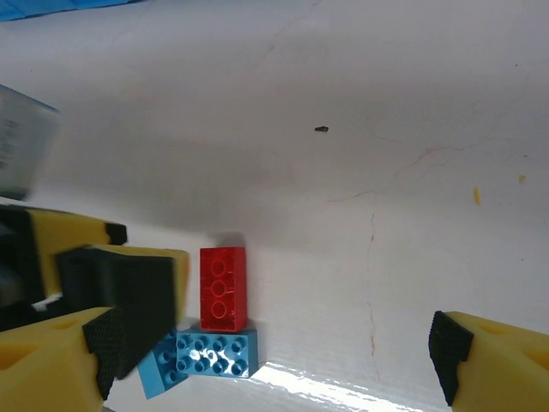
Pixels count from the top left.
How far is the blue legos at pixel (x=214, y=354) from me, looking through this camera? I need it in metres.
0.258
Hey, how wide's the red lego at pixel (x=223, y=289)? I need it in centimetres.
3.7
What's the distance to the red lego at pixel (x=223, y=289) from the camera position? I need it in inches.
10.3
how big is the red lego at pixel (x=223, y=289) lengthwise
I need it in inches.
2.5
